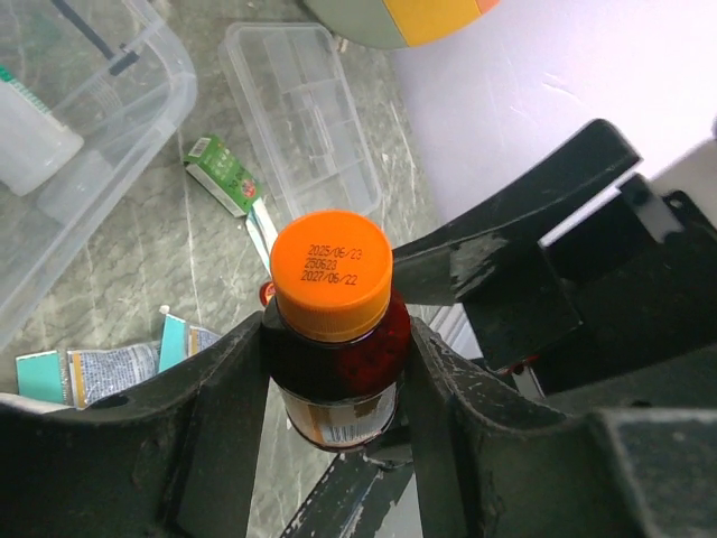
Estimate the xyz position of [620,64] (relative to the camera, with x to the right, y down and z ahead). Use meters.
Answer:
(0.339, -0.268, 0.560)

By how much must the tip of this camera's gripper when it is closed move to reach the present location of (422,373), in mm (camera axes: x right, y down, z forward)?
(15, 6, -43)

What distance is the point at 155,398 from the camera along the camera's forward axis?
7.7 cm

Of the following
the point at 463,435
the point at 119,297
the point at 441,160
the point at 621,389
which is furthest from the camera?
the point at 441,160

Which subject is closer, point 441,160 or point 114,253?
point 114,253

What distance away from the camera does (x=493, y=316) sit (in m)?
0.20

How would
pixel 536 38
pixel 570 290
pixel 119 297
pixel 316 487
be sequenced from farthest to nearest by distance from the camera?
pixel 536 38
pixel 316 487
pixel 119 297
pixel 570 290

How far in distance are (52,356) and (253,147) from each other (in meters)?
0.23

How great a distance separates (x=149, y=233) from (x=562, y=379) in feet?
0.90

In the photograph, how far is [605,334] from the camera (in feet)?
0.54

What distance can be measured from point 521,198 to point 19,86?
244 millimetres

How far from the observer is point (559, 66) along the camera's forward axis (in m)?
0.59

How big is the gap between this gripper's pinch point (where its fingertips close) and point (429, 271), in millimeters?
42

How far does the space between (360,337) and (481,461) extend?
52 millimetres

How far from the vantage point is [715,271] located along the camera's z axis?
0.14 meters

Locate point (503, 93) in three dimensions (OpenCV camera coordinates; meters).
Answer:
(0.215, -0.262, 0.641)

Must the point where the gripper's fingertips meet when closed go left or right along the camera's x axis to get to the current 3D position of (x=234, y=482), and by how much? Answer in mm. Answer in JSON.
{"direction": "left", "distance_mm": 29}

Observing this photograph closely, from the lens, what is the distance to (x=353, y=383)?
11.4 cm

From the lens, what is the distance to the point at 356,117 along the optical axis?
0.50 m

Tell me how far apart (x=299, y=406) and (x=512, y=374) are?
110 mm

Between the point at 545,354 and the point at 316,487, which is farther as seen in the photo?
the point at 316,487

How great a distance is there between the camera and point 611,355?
16.1cm

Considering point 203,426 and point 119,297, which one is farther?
point 119,297

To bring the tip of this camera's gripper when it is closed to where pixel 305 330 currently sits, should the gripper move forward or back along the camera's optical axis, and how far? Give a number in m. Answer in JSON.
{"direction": "back", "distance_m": 0.047}

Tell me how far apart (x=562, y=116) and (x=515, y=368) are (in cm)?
54.6

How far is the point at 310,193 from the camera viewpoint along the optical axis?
0.45 metres

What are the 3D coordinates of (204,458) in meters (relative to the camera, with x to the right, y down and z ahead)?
(-0.027, 0.034, 0.078)
